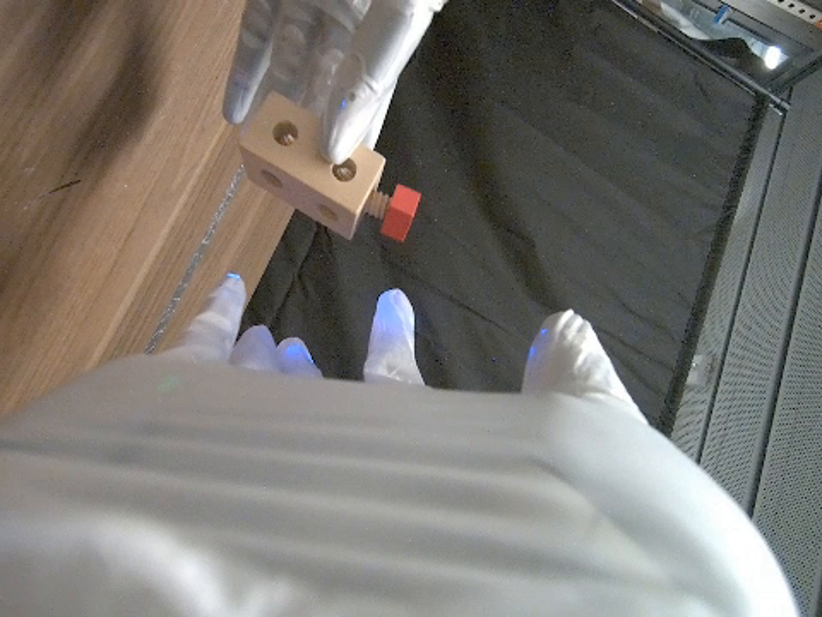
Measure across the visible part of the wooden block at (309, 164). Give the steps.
True size: about 6.4 cm
Opposite edges: (247, 127), (367, 199)
Size in the image = sqrt((367 - 247)^2 + (199 - 127)^2) = 140 px
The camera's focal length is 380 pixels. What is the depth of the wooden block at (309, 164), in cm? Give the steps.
Distance from the camera = focal length * true size / size in the image = 380 * 6.4 / 140 = 17.4 cm
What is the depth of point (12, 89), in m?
0.179
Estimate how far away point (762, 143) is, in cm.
85.8
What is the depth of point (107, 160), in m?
0.247
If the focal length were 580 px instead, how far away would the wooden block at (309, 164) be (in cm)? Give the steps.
Distance from the camera = focal length * true size / size in the image = 580 * 6.4 / 140 = 26.5 cm
